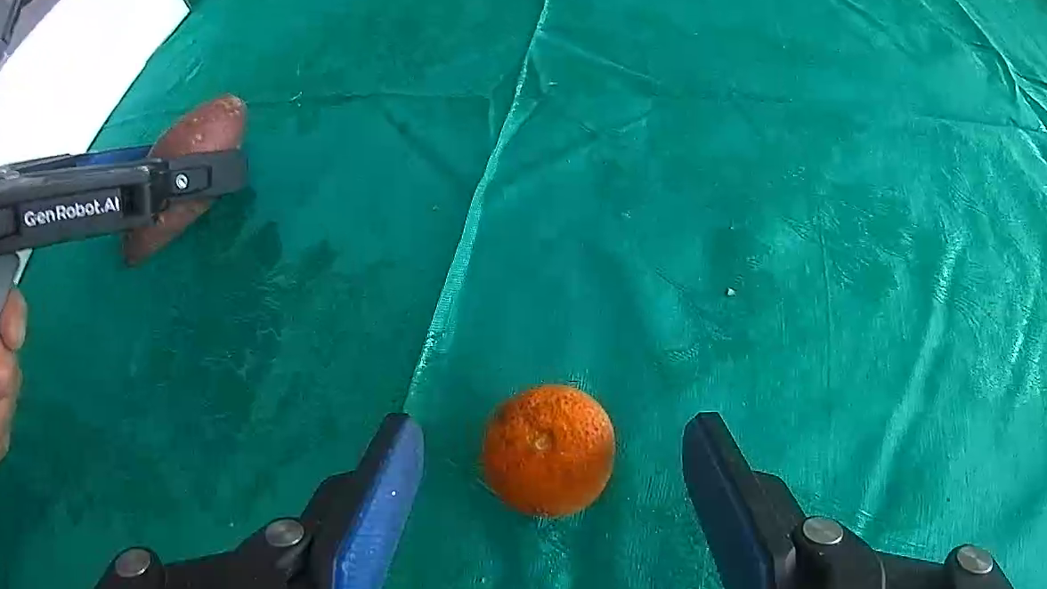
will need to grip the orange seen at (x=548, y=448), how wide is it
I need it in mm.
30 millimeters
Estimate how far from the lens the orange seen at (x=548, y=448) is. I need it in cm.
11.7 centimeters
